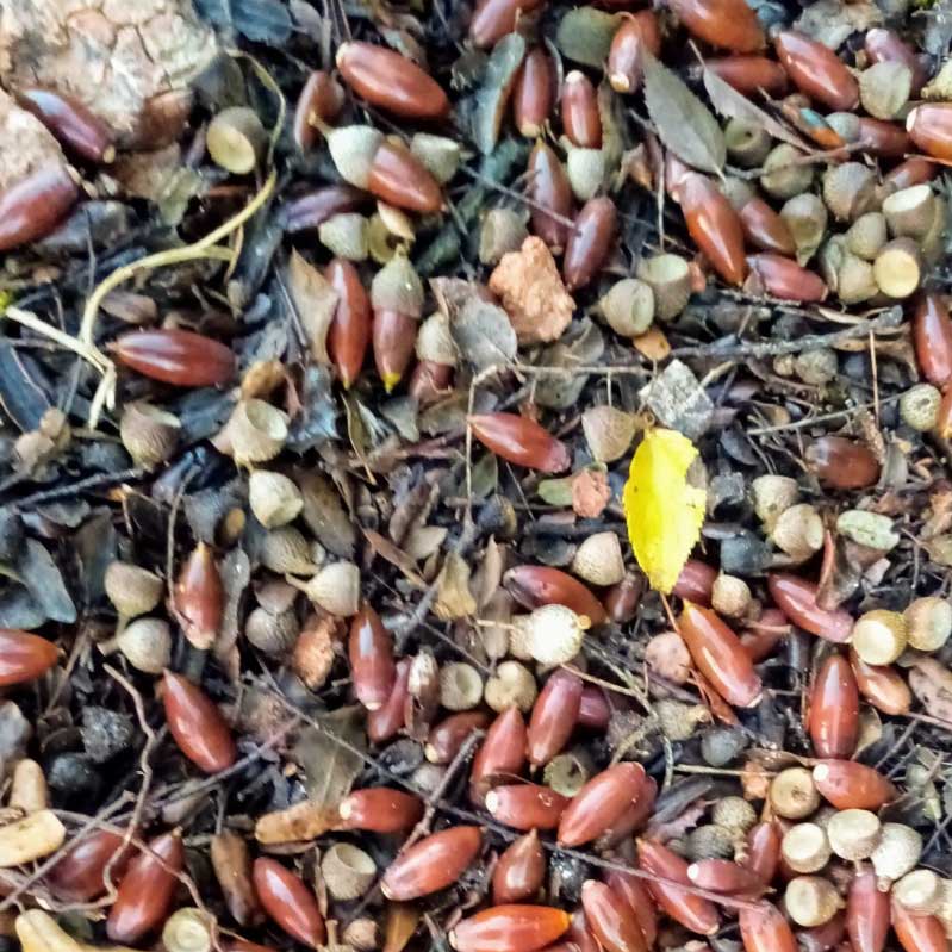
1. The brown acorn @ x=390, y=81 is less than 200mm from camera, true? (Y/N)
N
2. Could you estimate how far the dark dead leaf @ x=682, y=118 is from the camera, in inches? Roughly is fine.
18in
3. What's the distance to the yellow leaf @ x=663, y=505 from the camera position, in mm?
437mm
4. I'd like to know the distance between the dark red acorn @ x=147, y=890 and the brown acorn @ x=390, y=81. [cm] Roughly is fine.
20cm
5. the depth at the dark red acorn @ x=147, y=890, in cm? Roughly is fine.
41cm
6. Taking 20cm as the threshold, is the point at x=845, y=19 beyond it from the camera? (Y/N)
Y
